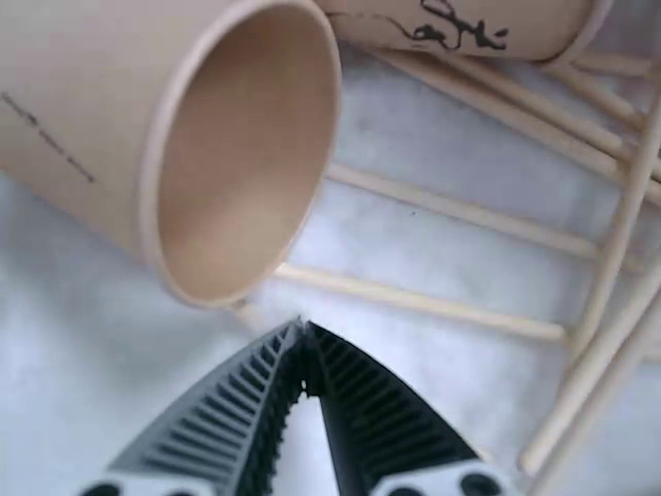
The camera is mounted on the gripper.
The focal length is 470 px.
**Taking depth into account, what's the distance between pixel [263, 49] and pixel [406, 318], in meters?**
0.084 m

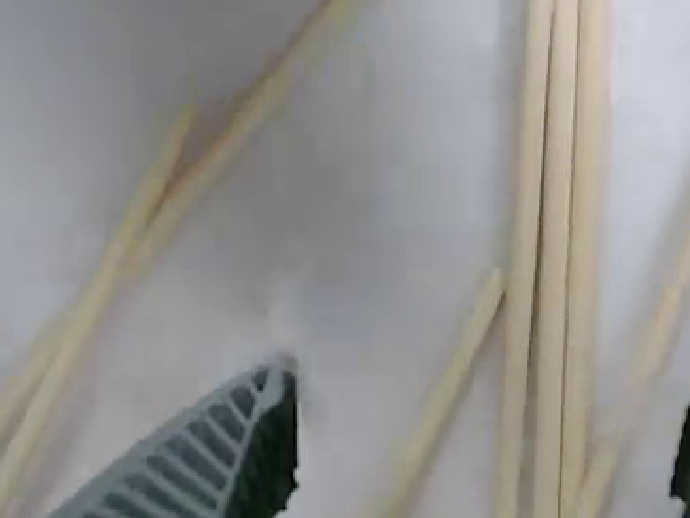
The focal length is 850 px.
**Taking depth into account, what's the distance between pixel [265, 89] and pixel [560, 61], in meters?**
0.063 m

